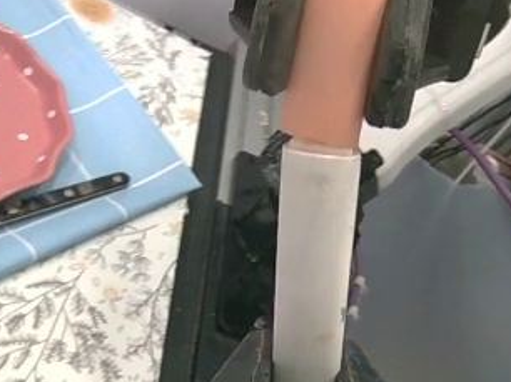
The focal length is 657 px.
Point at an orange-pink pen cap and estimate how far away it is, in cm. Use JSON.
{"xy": [348, 29], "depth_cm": 9.1}
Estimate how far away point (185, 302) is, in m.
0.509
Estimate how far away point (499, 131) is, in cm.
78.9
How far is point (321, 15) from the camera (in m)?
0.092
